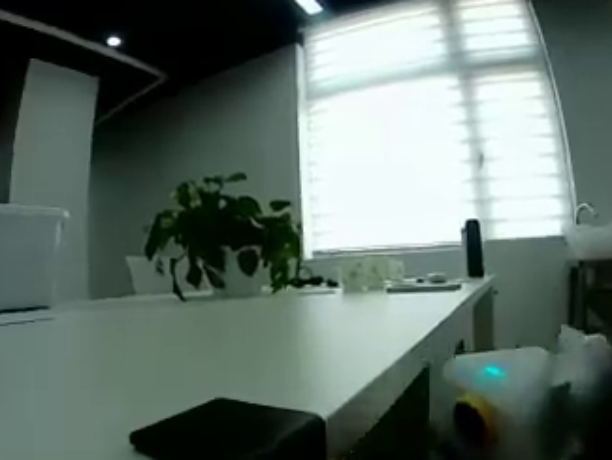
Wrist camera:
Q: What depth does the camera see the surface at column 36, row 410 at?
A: 14.3 centimetres.
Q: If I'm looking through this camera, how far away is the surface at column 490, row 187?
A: 216.0 centimetres.
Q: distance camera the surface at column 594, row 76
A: 183.6 centimetres.
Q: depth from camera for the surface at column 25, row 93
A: 241.9 centimetres.
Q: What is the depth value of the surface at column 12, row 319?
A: 56.2 centimetres.
